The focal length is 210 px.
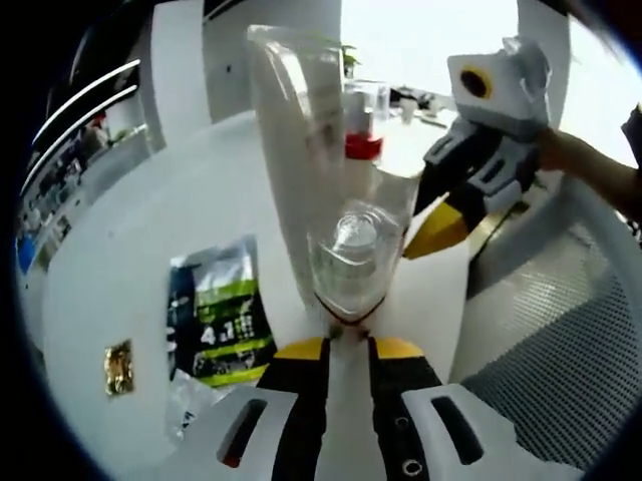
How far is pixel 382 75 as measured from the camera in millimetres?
1518

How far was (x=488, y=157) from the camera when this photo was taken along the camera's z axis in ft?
0.401

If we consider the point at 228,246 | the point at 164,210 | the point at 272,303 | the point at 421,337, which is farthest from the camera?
the point at 164,210

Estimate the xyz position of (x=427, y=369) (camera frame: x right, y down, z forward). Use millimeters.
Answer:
(35, 50, 71)

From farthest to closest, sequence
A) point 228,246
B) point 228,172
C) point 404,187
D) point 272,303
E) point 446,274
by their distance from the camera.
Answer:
point 228,172, point 228,246, point 446,274, point 272,303, point 404,187

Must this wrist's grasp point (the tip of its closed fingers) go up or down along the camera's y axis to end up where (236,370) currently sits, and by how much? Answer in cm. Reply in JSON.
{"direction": "down", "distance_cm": 4.7}

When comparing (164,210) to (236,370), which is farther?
(164,210)

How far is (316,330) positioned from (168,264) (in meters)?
0.210

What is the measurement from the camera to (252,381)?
0.129 meters

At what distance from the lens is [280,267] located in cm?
20.8

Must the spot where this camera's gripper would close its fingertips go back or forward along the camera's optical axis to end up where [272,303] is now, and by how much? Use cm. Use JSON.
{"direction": "forward", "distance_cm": 5.5}

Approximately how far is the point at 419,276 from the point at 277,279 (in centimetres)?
14.0

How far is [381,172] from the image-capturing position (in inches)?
4.11

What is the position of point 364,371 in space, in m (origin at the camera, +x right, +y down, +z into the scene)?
(0.017, 0.094, 0.141)

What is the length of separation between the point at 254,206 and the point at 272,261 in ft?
0.365

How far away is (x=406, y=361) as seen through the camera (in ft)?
0.255

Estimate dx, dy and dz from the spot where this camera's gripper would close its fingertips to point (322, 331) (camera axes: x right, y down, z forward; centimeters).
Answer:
(-1.3, 1.8, 3.9)

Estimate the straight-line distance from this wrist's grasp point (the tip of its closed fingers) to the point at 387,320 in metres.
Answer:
0.064

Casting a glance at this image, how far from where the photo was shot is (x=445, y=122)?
0.765 metres

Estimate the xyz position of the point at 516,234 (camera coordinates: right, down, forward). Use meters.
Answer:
(0.181, -0.012, 0.166)

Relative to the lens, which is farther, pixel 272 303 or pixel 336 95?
pixel 272 303

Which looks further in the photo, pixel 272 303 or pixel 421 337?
pixel 272 303

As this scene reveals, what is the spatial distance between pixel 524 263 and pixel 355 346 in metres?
0.188

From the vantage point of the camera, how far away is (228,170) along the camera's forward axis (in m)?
0.374

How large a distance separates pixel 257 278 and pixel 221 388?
0.112 m

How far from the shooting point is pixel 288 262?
0.698 ft

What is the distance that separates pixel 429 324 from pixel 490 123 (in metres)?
0.175
